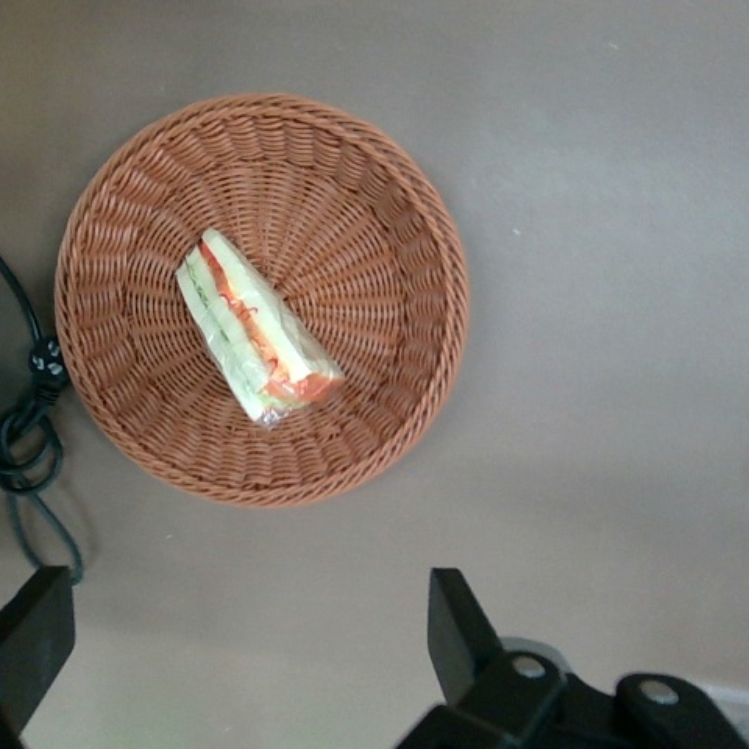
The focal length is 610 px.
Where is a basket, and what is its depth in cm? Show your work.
Pixel: (420, 234)
Endpoints: (55, 300), (468, 300)
Span in the image = 468 − 55 = 413 px
Actual span ≈ 29.1 cm
Depth = focal length × actual span ÷ span in the image = 610 × 29.1 ÷ 413 = 43.0 cm
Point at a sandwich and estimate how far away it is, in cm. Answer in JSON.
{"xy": [258, 333], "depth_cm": 38.4}
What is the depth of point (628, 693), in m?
0.096
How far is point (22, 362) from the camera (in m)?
0.498
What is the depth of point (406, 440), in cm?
44.6
